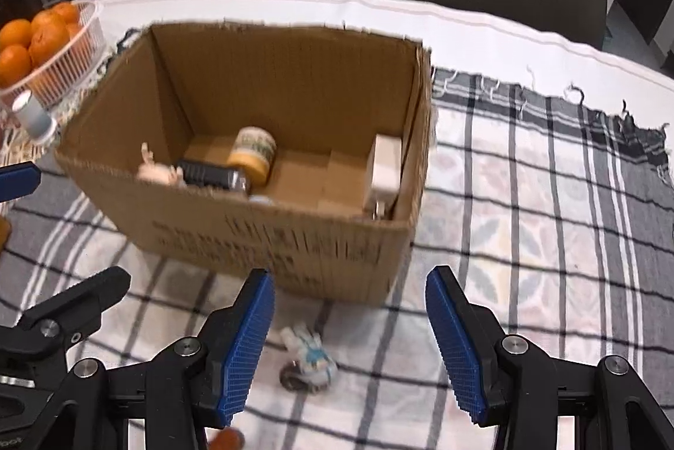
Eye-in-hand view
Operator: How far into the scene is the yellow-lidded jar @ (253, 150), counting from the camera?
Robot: Depth: 31.6cm.
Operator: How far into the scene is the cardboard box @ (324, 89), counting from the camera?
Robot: Depth: 28.9cm.
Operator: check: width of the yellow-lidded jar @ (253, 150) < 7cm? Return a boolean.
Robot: true
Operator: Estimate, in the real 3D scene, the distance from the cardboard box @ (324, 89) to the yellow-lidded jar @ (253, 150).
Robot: I'd say 8.6cm.
